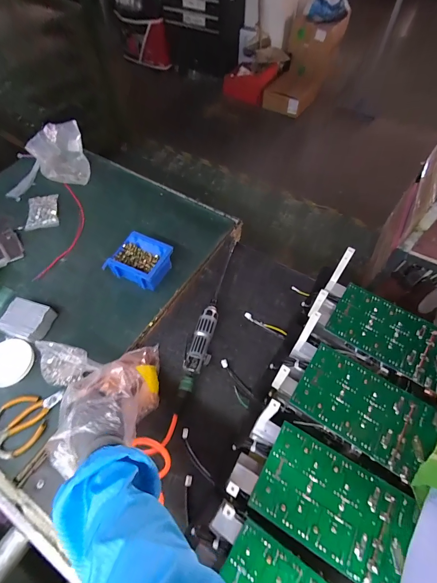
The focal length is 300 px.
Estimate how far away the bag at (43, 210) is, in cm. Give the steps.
Opposite edges: (42, 196), (42, 228)
Actual size ≈ 9.4 cm
Apparent size = 228 − 196 = 32 px
Depth = focal length × actual size / apparent size = 300 × 9.4 / 32 = 88.1 cm
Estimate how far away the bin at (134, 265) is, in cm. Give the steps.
Opposite edges: (117, 249), (168, 272)
Actual size ≈ 13.8 cm
Apparent size = √((168 − 117)² + (272 − 249)²) = 56 px
Depth = focal length × actual size / apparent size = 300 × 13.8 / 56 = 73.9 cm
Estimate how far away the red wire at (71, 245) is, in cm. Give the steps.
Opposite edges: (67, 184), (36, 280)
Actual size ≈ 28.5 cm
Apparent size = √((67 − 36)² + (280 − 184)²) = 101 px
Depth = focal length × actual size / apparent size = 300 × 28.5 / 101 = 84.7 cm
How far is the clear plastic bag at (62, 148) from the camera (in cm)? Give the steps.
Opposite edges: (25, 149), (83, 149)
Actual size ≈ 17.8 cm
Apparent size = 83 − 25 = 58 px
Depth = focal length × actual size / apparent size = 300 × 17.8 / 58 = 92.1 cm
